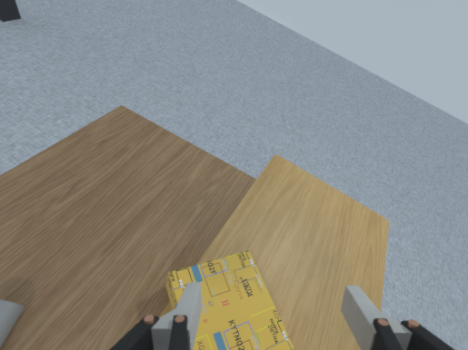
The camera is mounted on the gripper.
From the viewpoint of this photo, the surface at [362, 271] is 16.0 inches away.
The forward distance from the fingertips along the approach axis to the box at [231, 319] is 2.9 inches.
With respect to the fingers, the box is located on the left.
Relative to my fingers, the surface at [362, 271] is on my right.
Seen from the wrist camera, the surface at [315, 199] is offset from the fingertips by 4.6 inches right.
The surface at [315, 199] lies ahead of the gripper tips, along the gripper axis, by 12.6 inches.
